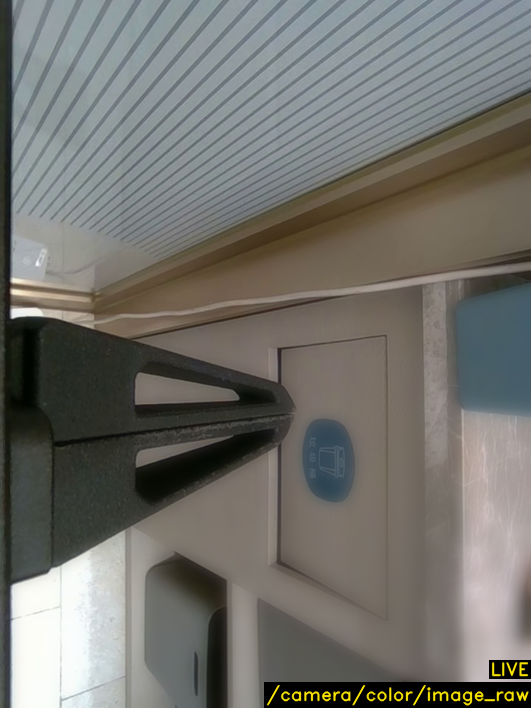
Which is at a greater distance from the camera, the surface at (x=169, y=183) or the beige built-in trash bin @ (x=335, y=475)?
the beige built-in trash bin @ (x=335, y=475)
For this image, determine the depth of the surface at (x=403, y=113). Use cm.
33.9 centimetres
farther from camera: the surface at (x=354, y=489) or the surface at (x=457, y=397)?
the surface at (x=354, y=489)
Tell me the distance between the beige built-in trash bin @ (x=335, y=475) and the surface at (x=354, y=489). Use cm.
3.4 centimetres
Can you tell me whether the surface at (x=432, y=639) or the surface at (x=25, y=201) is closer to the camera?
the surface at (x=432, y=639)
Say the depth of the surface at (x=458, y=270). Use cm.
39.4 centimetres
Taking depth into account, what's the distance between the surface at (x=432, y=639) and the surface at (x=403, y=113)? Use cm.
42.0 centimetres
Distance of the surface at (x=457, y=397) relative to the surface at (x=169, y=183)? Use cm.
32.5 centimetres
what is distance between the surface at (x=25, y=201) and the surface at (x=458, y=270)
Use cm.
43.6 centimetres
